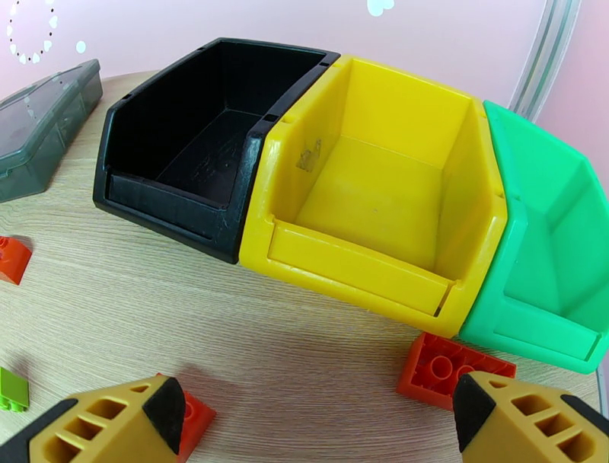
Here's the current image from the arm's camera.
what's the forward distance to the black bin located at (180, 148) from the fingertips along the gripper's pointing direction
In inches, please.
7.9in
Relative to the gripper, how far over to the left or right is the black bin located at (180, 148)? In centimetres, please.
left: 11.6cm
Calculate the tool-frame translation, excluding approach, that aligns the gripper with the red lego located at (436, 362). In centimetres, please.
right: 6.0cm, down: 3.8cm
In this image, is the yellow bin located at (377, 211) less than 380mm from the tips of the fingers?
yes
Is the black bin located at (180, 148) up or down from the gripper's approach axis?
up
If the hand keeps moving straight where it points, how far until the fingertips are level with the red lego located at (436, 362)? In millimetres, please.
44mm
